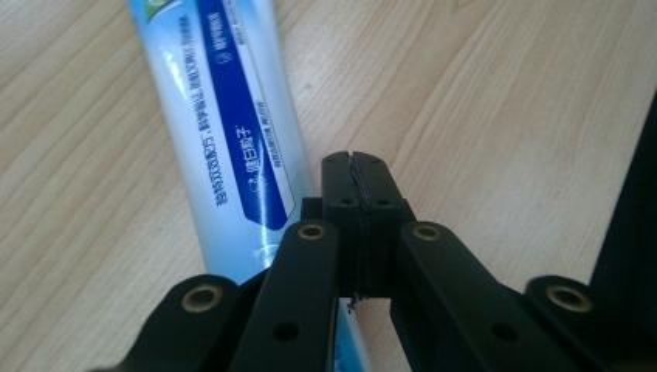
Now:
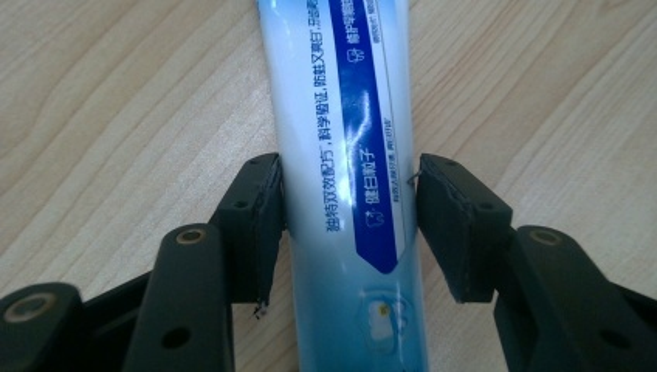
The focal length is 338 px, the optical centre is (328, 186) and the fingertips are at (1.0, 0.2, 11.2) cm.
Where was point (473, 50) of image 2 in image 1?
[353, 51]
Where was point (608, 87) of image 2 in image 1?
[474, 66]
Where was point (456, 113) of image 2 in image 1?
[345, 105]
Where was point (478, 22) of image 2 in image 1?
[353, 28]
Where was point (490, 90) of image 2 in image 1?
[373, 81]
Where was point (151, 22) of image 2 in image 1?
[56, 66]
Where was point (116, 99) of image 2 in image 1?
[23, 136]
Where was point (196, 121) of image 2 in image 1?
[103, 145]
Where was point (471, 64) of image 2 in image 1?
[353, 62]
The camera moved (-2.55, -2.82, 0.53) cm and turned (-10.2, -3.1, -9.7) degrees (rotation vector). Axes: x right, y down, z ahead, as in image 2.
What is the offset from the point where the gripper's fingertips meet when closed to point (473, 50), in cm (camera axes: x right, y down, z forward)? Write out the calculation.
Match in image 1: (353, 51)
Lens distortion: small
Corrected for the turn = (353, 51) rotated by (10.2, 3.1, 9.7) degrees = (405, -17)
Disparity in x = 405 − 473 = -68 px
Pixels from centre = 405 − 328 = 77 px
Depth = (focal length × move right − pixels from centre × move ahead) ÷ disparity = (338 × (-2.55) − 77 × 0.53) ÷ (-68) = (-861.9 − 40.81) ÷ (-68) = -902.71 ÷ (-68) = 13.3 cm
Right of the camera = (x − centre x) × depth ÷ focal length = (473 − 328) × 13.3 ÷ 338 = 5.7 cm
Down from the camera = (y − centre y) × depth ÷ focal length = (50 − 186) × 13.3 ÷ 338 = -5.4 cm
From the fingertips = (right, down, depth) − fingertips = (5.7, -5.4, 13.3) − (1.0, 0.2, 11.2) = (4.7, -5.6, 2.1) cm
Between the fingers? no
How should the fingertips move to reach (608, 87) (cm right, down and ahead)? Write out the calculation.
Match in image 1: (474, 66)
Lens distortion: small
Corrected for the turn = (474, 66) rotated by (10.2, 3.1, 9.7) degrees = (535, 21)
Disparity in x = 535 − 608 = -73 px
Pixels from centre = 535 − 328 = 207 px
Depth = (focal length × move right − pixels from centre × move ahead) ÷ disparity = (338 × (-2.55) − 207 × 0.53) ÷ (-73) = (-861.9 − 109.71) ÷ (-73) = -971.61 ÷ (-73) = 13.3 cm
Right of the camera = (x − centre x) × depth ÷ focal length = (608 − 328) × 13.3 ÷ 338 = 11.0 cm
Down from the camera = (y − centre y) × depth ÷ focal length = (87 − 186) × 13.3 ÷ 338 = -3.9 cm
From the fingertips = (right, down, depth) − fingertips = (11.0, -3.9, 13.3) − (1.0, 0.2, 11.2) = (10.0, -4.1, 2.1) cm
Between the fingers? no
